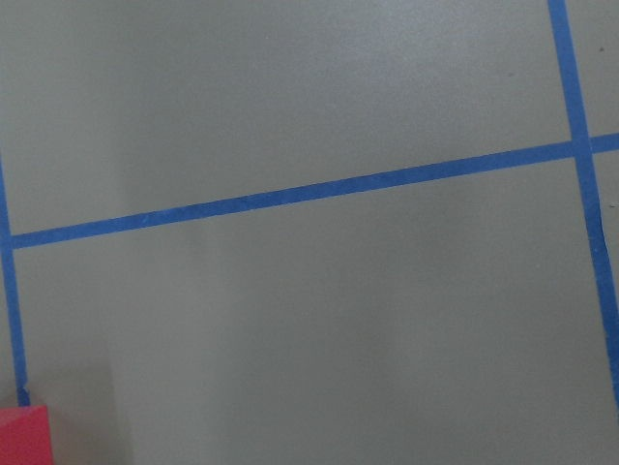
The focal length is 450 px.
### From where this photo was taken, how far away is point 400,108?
0.287 m.

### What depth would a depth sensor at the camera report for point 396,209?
0.287 m.

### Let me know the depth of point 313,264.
0.293 m.

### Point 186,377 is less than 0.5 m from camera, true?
Yes.

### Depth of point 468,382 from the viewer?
0.278 m.

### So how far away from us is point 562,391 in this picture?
0.270 m.

